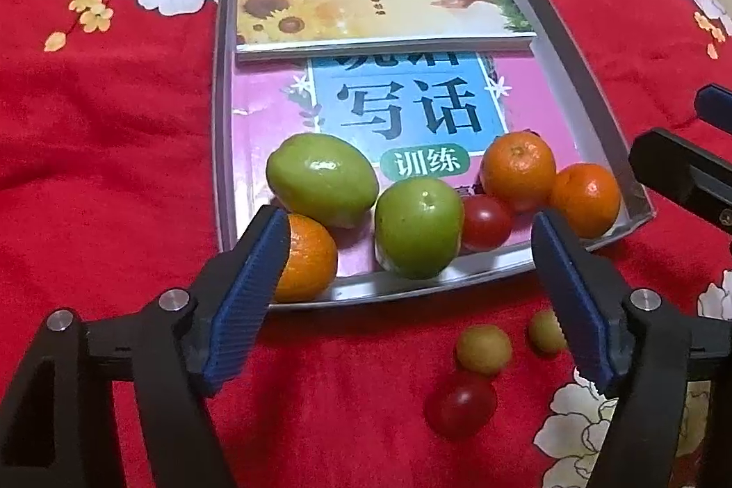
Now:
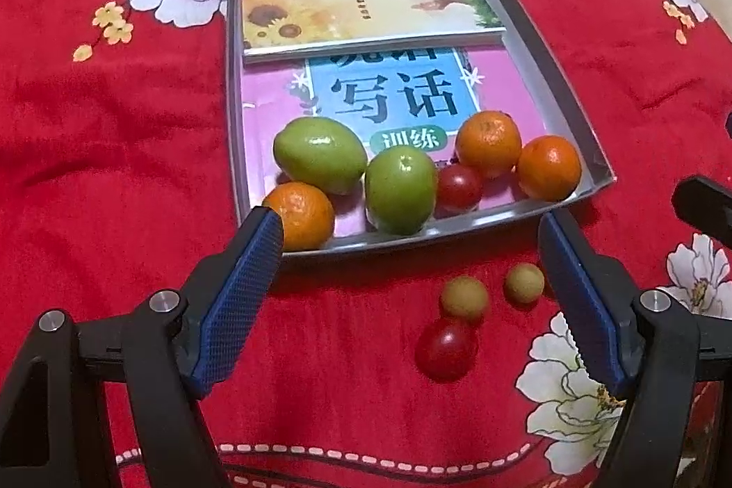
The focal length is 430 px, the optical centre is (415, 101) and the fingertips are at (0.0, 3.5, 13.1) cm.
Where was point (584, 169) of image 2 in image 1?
[622, 203]
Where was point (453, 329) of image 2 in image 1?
[470, 385]
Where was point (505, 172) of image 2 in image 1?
[536, 205]
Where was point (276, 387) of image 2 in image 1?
[265, 448]
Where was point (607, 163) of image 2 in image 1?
[647, 197]
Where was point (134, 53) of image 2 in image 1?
[112, 44]
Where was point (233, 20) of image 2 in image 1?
[226, 9]
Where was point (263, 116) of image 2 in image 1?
[256, 124]
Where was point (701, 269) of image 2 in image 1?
[729, 308]
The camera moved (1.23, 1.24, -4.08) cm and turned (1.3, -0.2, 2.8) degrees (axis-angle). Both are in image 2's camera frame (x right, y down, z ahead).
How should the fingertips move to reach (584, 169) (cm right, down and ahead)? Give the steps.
Match in image 1: (622, 203)
Lens distortion: too large to triangulate
Depth ≈ 27.2 cm
Right of the camera ≈ 11.5 cm
Down from the camera ≈ 4.6 cm
Offset = (right, down, depth) - fingertips = (11.5, 4.6, 27.2) - (0.0, 3.5, 13.1) = (11.5, 1.1, 14.1) cm
Is that point where the fingertips would close? no
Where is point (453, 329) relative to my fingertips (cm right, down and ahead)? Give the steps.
Match in image 1: (470, 385)
Lens distortion: too large to triangulate
Depth ≈ 19.7 cm
Right of the camera ≈ 2.0 cm
Down from the camera ≈ 11.7 cm
Offset = (right, down, depth) - fingertips = (2.0, 11.7, 19.7) - (0.0, 3.5, 13.1) = (2.0, 8.2, 6.6) cm
Is that point where the fingertips would close? no
